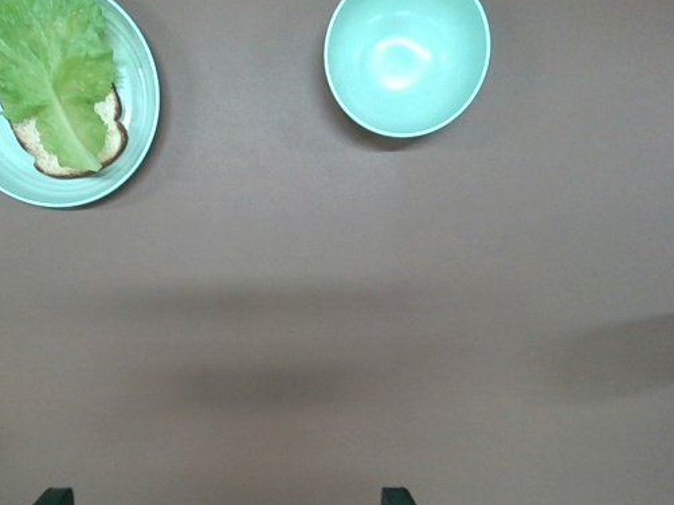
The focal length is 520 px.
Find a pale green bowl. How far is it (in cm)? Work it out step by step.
Location: (407, 51)
Opposite edges: (324, 56), (490, 56)
Apparent span = 490 - 324 = 166 px
Actual span ~ 13.5 cm
Depth = focal length * actual span / apparent span = 520 * 13.5 / 166 = 42.3 cm
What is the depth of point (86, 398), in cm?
55.0
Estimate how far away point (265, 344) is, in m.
0.531
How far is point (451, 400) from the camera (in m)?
0.538
